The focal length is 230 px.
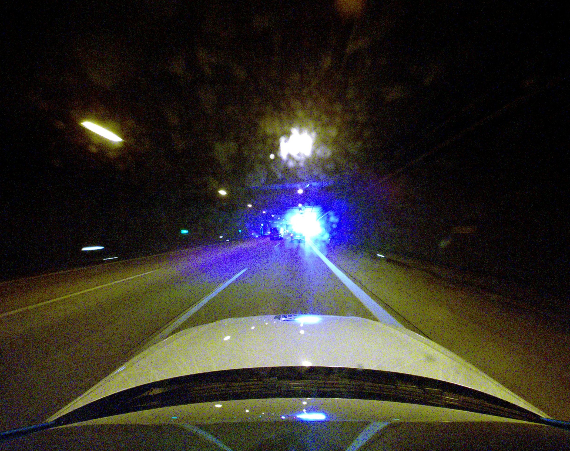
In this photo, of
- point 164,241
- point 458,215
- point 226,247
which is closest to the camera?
point 458,215

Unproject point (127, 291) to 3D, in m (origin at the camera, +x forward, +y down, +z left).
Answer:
(5.79, 1.66, 3.99)

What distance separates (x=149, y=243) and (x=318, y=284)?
604 inches

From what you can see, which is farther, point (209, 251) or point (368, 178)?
point (209, 251)

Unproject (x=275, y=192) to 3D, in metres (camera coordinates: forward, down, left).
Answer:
(25.83, -3.70, 1.07)

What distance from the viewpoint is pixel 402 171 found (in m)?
10.6

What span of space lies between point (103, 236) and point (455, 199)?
1688 cm

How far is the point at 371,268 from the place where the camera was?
8.49m

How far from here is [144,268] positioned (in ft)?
31.1

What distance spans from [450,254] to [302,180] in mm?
11234

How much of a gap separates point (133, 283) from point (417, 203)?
35.3 feet

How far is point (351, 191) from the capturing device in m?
18.3

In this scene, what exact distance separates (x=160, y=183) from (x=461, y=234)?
16.6 metres

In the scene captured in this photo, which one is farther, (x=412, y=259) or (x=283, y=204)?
(x=283, y=204)

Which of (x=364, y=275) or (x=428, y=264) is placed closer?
(x=364, y=275)

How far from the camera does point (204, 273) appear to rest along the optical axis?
26.8ft

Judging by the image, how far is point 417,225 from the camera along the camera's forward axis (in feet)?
31.2

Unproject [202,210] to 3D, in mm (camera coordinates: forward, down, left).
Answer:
(26426, -1652, 9615)

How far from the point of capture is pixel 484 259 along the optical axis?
240 inches

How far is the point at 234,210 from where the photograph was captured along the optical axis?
36159mm

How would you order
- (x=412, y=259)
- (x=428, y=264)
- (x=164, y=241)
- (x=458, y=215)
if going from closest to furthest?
(x=458, y=215) < (x=428, y=264) < (x=412, y=259) < (x=164, y=241)

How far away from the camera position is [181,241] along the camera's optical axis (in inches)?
849

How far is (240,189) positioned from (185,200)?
5.94 meters
